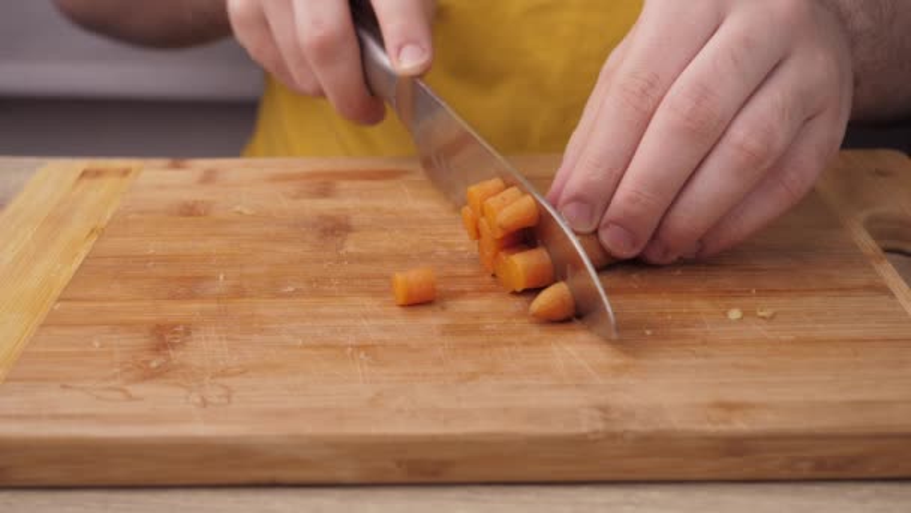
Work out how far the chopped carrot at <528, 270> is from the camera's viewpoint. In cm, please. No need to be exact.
Estimated at 53 centimeters.
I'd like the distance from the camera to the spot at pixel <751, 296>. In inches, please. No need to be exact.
Roughly 21 inches.
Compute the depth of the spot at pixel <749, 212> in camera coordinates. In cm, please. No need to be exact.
I'd say 54 centimeters.
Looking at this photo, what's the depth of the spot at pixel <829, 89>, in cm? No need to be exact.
Depth: 53 centimeters.
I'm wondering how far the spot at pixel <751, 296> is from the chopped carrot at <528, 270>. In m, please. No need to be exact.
~0.08 meters
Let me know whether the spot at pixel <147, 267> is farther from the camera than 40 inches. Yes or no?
no
